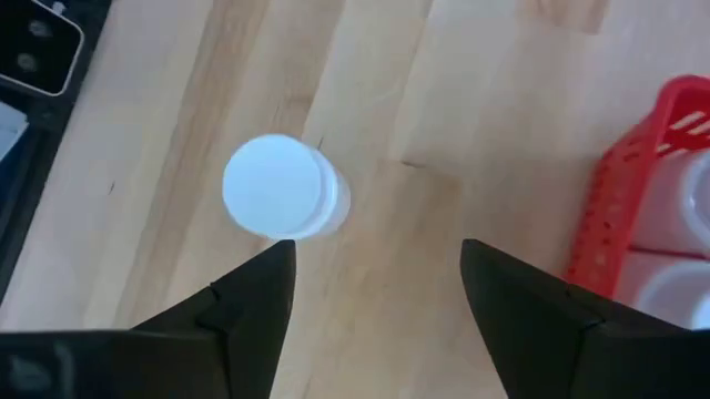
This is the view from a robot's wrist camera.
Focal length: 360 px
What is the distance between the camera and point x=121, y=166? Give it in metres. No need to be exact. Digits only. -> 0.21
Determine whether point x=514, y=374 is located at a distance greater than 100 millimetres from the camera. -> No
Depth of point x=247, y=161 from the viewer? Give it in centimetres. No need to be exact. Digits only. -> 13
